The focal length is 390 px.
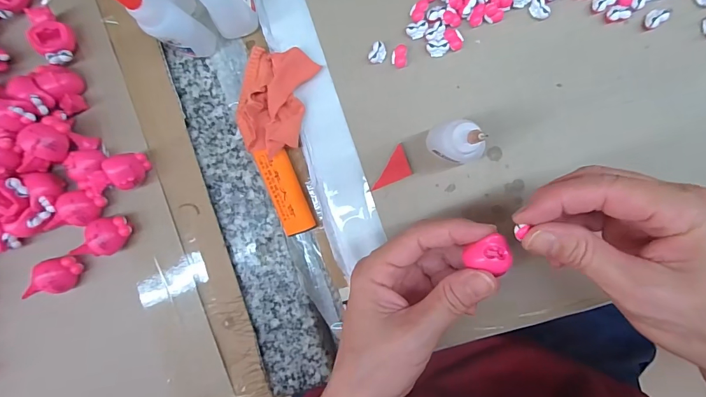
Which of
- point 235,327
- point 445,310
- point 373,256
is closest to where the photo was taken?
point 445,310

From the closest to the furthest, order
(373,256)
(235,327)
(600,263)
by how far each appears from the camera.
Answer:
(600,263)
(373,256)
(235,327)

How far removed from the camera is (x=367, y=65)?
269 mm

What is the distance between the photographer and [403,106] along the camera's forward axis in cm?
27.0

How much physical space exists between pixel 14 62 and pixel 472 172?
334 mm

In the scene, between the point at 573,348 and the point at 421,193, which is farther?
the point at 573,348

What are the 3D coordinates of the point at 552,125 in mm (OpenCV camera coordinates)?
(136, -50, 260)

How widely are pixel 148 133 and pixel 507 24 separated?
0.856ft

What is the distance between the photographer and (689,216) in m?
0.155

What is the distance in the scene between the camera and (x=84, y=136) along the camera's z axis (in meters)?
0.287

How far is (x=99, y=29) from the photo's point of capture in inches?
11.48

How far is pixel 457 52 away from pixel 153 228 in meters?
0.246

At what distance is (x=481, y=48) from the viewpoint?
258 millimetres

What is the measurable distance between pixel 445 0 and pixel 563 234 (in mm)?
169

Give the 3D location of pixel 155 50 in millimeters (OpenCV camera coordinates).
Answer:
(-140, -105, 289)

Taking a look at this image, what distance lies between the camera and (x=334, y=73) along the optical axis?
0.897ft

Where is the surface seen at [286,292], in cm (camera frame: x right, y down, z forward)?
(-4.8, 6.9, 29.1)

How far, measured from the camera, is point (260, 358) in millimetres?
291

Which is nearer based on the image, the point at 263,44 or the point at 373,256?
the point at 373,256

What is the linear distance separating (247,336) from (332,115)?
17.1 cm

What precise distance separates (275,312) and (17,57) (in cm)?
26.0

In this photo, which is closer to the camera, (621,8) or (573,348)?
(621,8)

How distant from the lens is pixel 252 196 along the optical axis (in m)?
0.292
